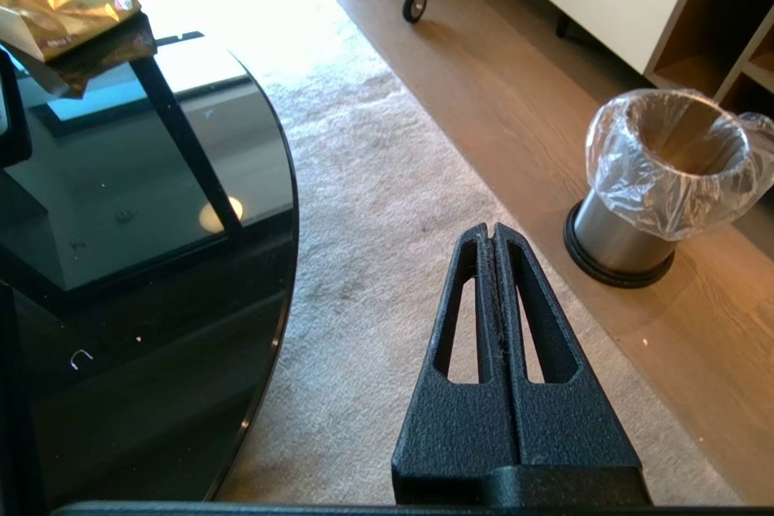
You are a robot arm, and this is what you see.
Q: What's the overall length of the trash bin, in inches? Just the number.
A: 14.6
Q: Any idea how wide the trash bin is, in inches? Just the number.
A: 10.1
